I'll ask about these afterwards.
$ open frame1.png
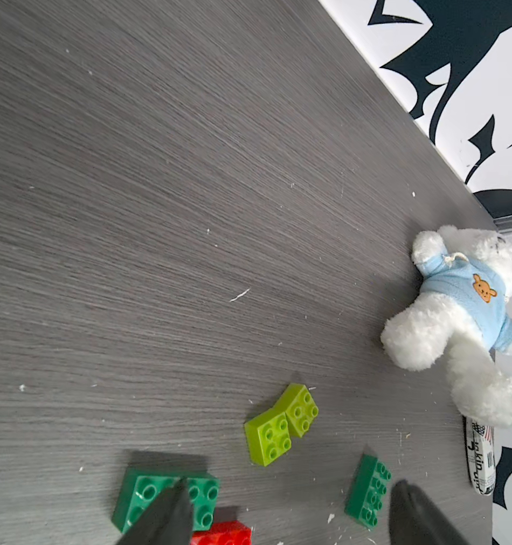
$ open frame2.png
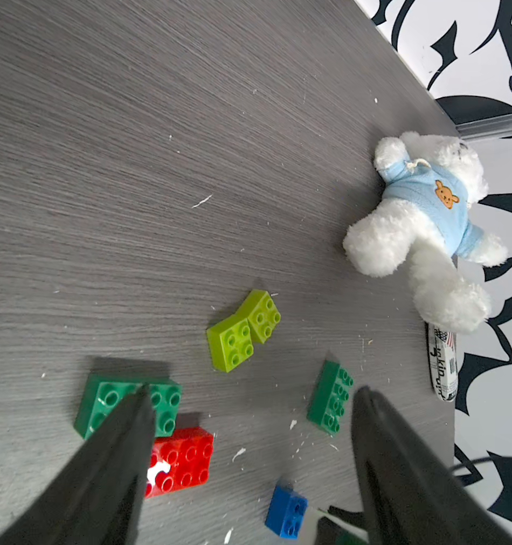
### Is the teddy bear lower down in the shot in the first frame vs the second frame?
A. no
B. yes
B. yes

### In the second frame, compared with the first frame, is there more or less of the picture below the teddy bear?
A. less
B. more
B. more

